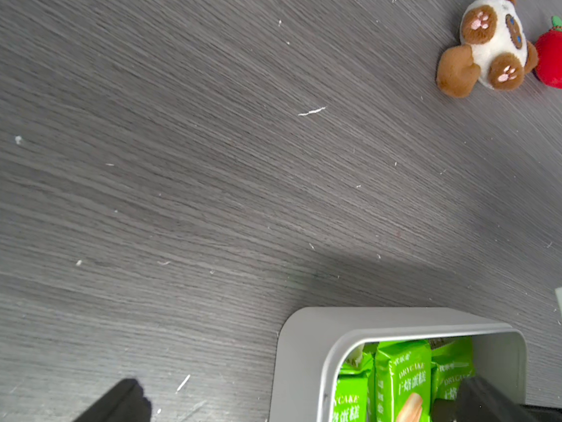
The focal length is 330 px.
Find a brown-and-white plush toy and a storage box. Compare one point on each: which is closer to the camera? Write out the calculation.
Brown-and-white plush toy: at (494, 55), depth ≈ 28.9 cm
Storage box: at (318, 346), depth ≈ 17.9 cm
Depths: 17.9 < 28.9
Closer: storage box
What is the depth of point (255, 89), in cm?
20.9
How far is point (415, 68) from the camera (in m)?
0.28
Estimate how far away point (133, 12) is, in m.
0.17
